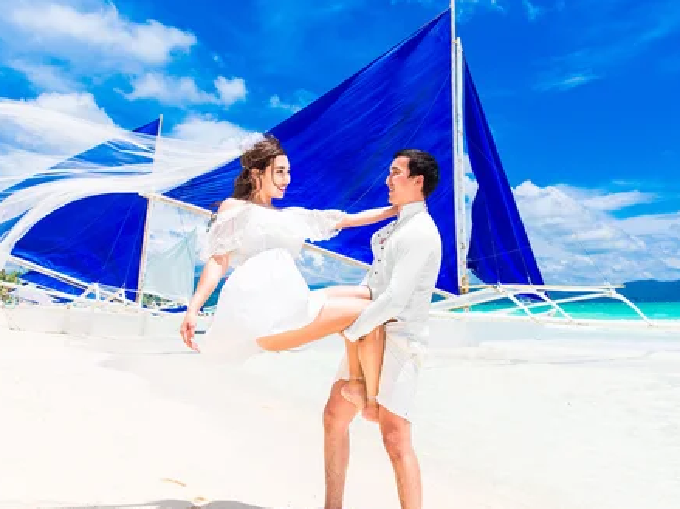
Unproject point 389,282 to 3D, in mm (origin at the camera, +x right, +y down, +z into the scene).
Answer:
(198, 111, 2574)

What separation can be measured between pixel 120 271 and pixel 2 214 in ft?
62.3

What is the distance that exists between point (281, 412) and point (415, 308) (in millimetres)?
3644

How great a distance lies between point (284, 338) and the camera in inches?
99.8

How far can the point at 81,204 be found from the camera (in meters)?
20.8

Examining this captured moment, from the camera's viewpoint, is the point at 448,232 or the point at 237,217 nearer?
the point at 237,217

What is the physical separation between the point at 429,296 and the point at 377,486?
1510 millimetres

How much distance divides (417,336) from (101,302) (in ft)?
54.4

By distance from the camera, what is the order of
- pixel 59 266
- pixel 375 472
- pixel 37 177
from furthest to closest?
pixel 59 266, pixel 37 177, pixel 375 472

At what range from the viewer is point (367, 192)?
11.5 m

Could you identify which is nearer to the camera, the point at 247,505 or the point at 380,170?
the point at 247,505

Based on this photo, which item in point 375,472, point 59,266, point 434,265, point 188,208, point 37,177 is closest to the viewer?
point 434,265

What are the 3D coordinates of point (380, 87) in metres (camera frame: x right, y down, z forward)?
(0.73, -3.07, 11.73)

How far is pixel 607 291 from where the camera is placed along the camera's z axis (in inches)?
458

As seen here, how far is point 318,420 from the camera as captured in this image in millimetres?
5681

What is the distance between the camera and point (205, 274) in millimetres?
2785

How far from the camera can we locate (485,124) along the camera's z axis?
42.2 ft

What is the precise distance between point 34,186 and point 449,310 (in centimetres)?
848

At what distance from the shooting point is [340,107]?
1154cm

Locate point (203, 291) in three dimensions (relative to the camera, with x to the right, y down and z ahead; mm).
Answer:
(-580, 158, 2708)

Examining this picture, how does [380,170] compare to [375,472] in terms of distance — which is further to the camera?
[380,170]

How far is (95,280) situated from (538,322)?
53.6ft

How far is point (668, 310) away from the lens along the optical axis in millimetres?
64785
